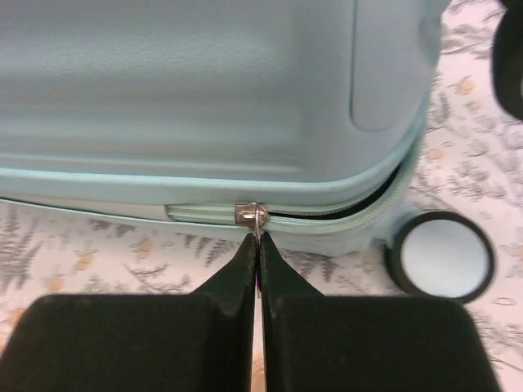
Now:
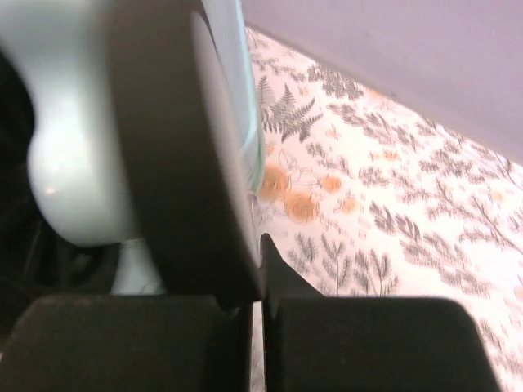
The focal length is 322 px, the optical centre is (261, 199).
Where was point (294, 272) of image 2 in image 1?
on the gripper
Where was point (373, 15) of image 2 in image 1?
out of view
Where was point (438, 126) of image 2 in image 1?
out of view
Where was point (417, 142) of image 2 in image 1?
out of view
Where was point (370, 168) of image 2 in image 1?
out of view
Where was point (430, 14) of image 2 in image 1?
out of view
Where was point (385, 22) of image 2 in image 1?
out of view
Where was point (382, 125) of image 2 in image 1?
out of view
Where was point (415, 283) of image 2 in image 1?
[454, 69]
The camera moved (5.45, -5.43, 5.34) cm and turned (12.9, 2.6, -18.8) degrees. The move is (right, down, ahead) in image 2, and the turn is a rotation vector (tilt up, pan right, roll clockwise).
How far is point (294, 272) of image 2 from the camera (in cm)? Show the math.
Same point in image 1: it moves with the camera, so can't triangulate
Depth by eye ≈ 9.9 cm
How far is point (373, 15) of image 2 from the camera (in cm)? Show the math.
Same point in image 1: out of view, so can't triangulate
Depth by eye ≈ 34.5 cm
